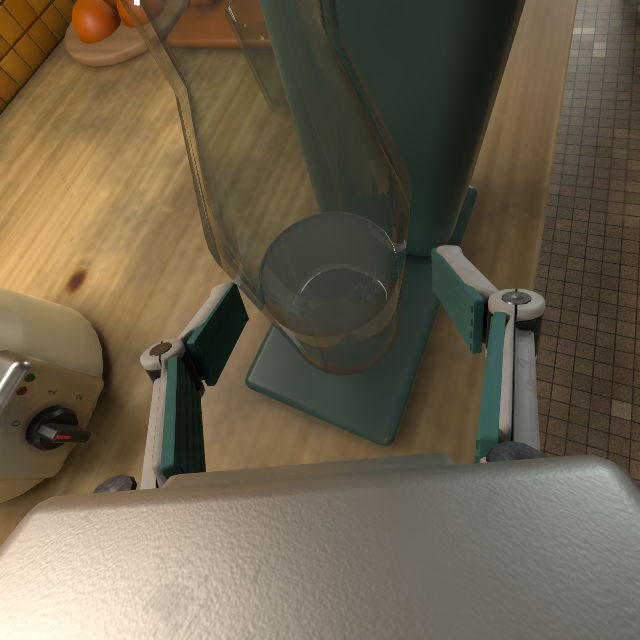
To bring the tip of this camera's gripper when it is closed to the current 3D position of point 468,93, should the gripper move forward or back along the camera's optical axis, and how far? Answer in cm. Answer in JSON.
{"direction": "back", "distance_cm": 3.6}

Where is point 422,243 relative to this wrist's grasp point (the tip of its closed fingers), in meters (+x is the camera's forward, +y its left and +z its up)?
(0.061, -0.065, 0.041)

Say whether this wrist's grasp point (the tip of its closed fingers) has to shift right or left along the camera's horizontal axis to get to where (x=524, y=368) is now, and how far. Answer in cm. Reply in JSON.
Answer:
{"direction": "right", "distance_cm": 5.1}

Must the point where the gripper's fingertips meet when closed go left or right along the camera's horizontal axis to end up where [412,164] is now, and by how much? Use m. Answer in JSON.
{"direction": "right", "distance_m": 0.041}

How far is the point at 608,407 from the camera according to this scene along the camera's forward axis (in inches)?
39.05

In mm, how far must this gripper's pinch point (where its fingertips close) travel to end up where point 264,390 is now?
112

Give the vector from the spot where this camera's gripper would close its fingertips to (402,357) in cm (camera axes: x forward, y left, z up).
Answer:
(6.6, -5.2, -3.9)

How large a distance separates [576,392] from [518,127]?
1010 mm

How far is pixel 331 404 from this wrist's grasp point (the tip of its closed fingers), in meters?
0.095

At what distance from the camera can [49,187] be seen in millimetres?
409

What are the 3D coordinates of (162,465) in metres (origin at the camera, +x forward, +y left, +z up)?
(0.084, 0.039, -0.036)

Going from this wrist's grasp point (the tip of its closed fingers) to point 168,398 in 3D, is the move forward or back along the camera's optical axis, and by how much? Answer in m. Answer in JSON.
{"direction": "back", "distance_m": 0.066}

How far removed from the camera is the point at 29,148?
1.467 ft

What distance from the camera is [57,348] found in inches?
10.14

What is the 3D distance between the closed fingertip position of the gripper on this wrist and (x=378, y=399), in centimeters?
9.5

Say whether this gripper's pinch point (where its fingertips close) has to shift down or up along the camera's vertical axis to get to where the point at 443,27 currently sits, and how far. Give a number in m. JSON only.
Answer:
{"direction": "up", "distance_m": 0.089}

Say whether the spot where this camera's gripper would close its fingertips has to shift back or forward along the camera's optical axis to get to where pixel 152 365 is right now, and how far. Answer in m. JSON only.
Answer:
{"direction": "back", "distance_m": 0.046}

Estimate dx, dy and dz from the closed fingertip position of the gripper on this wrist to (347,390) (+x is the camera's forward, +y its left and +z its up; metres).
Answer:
(0.064, -0.013, -0.062)

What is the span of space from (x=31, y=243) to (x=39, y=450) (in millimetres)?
261

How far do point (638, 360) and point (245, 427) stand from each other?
1282mm
